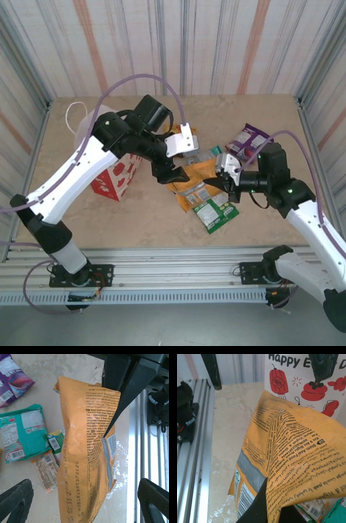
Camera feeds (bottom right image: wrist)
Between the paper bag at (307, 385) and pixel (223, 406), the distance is 37.4 cm.
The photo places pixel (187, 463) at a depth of 39.9 cm.
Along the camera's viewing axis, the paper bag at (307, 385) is 29.2 cm out.
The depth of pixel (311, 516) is 27.0 cm.
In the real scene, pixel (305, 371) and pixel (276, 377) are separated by 6.5 cm, point to point.
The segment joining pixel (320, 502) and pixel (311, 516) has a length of 5.1 cm.
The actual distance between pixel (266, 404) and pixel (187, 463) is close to 36.4 cm.
